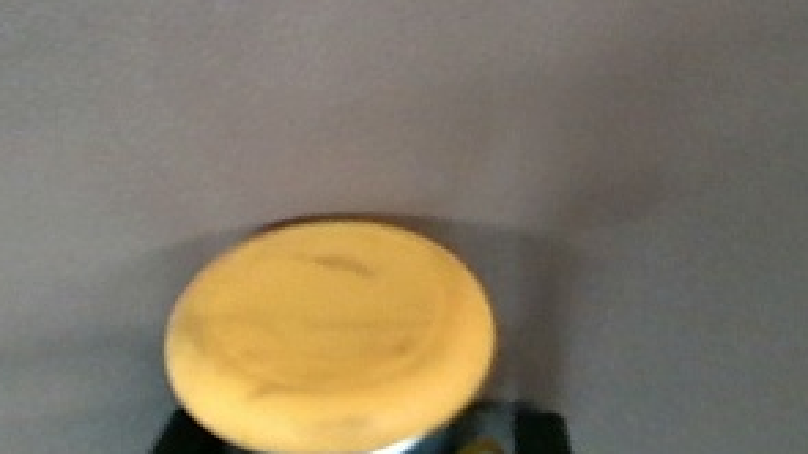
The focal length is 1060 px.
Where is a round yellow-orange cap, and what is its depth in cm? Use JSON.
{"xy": [332, 337], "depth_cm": 12.3}
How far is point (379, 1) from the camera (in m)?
0.128
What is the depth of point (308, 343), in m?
0.122
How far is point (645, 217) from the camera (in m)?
0.141
